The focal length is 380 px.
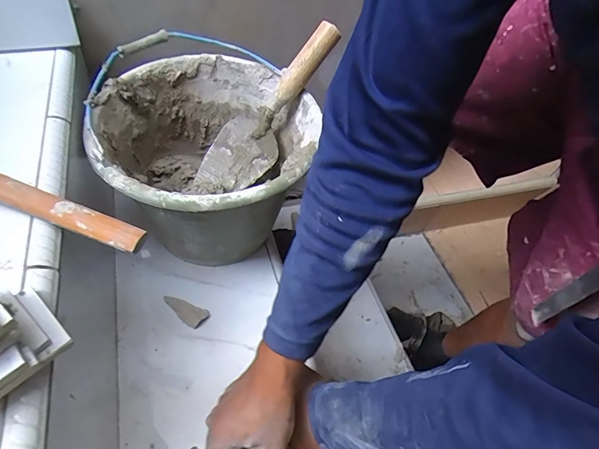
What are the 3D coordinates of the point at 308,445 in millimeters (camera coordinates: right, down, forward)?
(9, 247, 430)

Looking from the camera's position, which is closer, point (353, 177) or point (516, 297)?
point (353, 177)

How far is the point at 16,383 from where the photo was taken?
0.224 meters

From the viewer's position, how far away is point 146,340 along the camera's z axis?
1.647 ft

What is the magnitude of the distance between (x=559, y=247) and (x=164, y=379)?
1.821ft

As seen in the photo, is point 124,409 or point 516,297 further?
point 516,297

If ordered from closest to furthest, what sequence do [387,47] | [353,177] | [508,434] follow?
[508,434] → [387,47] → [353,177]

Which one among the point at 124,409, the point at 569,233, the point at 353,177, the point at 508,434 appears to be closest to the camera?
the point at 508,434

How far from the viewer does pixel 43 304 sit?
0.274 metres

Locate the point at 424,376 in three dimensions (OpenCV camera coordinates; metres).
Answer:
(0.092, 0.114, 0.297)

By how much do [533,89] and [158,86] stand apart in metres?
0.486

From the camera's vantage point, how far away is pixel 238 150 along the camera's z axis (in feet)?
1.856

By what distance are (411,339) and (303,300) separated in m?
0.752

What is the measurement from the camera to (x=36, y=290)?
0.283 meters

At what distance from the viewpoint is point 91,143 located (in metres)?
0.420

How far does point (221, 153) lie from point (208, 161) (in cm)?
2.4

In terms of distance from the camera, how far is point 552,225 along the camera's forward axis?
547 mm

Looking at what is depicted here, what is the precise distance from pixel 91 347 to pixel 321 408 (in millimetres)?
318

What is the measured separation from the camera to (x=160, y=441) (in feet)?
1.426

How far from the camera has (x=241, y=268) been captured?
0.594 metres

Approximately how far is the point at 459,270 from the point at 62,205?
1165 millimetres

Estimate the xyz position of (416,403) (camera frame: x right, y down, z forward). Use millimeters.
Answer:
(80, 125, 274)

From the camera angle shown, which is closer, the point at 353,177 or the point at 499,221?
the point at 353,177
